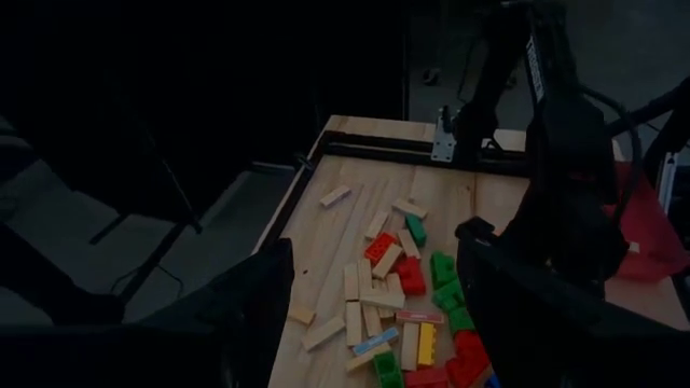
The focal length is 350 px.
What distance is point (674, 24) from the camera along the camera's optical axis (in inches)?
130.92

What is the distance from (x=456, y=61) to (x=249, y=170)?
2047mm

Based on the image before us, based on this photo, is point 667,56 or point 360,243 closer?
point 360,243

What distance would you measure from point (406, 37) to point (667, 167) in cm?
83.9

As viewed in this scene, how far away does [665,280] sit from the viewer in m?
0.60

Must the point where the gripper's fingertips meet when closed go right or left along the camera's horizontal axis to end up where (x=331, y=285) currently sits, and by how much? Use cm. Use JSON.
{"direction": "left", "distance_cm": 4.0}

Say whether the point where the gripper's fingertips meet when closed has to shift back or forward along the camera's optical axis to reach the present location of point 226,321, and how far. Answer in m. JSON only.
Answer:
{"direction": "back", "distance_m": 0.050}

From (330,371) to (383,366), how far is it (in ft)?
0.29

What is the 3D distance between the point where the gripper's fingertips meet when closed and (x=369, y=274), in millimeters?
546

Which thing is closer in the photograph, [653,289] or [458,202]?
[653,289]

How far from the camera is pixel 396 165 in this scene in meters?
0.88

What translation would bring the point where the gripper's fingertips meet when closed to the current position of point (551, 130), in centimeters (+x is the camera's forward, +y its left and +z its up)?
(26.0, -20.8, 9.0)

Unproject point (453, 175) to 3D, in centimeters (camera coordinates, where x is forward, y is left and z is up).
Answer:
(83.5, -25.4, 5.3)

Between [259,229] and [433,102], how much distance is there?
1.61 metres

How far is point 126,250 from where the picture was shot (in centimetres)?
188.5

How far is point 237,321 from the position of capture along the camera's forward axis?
2.51 inches

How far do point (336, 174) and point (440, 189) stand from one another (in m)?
0.25

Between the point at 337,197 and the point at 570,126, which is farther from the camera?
the point at 337,197

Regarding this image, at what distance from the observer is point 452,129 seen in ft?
3.00

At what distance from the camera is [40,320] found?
1.62m

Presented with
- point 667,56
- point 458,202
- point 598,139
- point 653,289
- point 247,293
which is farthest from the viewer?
point 667,56

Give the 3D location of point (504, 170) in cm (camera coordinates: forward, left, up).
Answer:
(81.7, -36.8, 6.2)

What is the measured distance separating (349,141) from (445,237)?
0.38m

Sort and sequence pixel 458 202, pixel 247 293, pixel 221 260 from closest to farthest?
pixel 247 293 < pixel 458 202 < pixel 221 260

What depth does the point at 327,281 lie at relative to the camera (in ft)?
2.17

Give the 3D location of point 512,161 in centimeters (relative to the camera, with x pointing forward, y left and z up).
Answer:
(82.7, -39.3, 8.6)

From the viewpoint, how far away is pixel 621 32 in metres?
3.29
